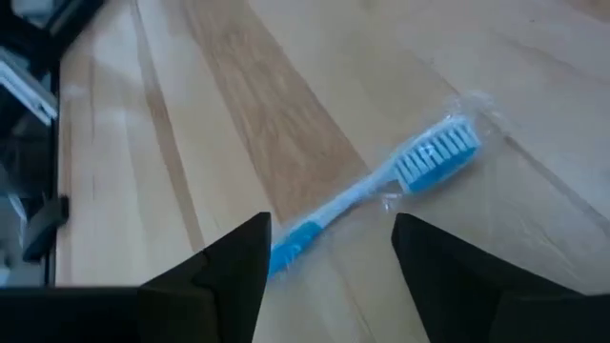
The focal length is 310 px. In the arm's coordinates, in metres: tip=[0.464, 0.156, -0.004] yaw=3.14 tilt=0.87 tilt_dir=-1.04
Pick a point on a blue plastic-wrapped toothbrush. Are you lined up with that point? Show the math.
Blue plastic-wrapped toothbrush: pixel (376, 179)
Spot straight below the gripper: (348, 230)
Gap right in the picture ≈ 0.012 m
Gap up in the picture ≈ 0.018 m
Picture right, in the arm's axes = (cos(yaw), sin(yaw)) = (cos(3.14), sin(3.14)) = (-1.000, 0.002)
Picture up, in the arm's axes = (-sin(yaw), cos(yaw)) = (-0.002, -1.000)
Move = gap right × picture right + gap up × picture up = 0.012 × (-1.000, 0.002) + 0.018 × (-0.002, -1.000) = (-0.012, -0.018) m
Goal = tip + move = (0.464, 0.156) + (-0.012, -0.018) = (0.452, 0.138) m
Distance to move = √((-0.012)² + (-0.018)²) = 0.022 m
Lined up (within 0.02 m)? 0.022 ≥ 0.02, so no
